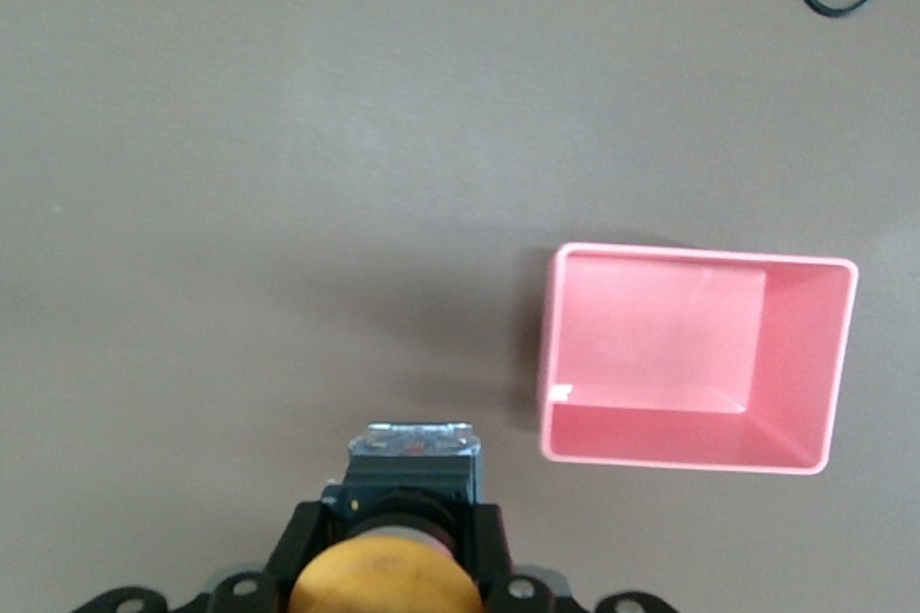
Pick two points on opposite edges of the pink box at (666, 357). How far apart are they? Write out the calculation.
Physical span ≈ 14.7 cm
Endpoints: (543, 350), (841, 367)
Apparent span = √((841 − 543)² + (367 − 350)²) = 298 px
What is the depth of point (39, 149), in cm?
35.5
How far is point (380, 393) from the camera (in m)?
0.377
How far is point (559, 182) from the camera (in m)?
0.356
